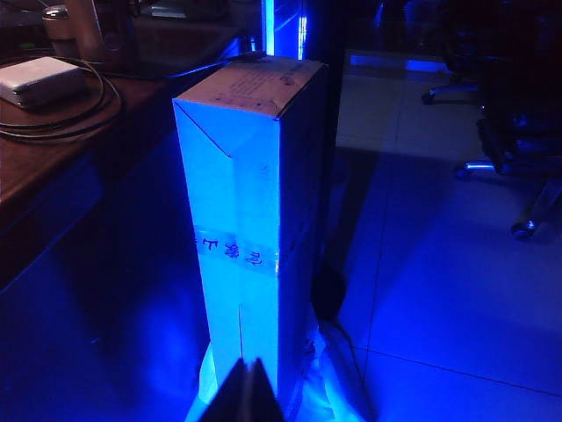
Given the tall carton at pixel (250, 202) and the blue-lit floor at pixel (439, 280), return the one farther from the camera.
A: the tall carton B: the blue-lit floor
B

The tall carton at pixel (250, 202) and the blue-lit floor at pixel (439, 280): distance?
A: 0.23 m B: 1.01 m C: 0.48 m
B

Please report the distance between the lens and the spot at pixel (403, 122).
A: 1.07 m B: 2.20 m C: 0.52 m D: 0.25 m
B

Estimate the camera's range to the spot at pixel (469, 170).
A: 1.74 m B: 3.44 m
A

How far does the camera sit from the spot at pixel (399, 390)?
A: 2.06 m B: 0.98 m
B

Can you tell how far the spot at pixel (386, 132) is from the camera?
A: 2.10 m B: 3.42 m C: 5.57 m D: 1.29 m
A

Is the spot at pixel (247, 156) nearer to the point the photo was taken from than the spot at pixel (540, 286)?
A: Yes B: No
A

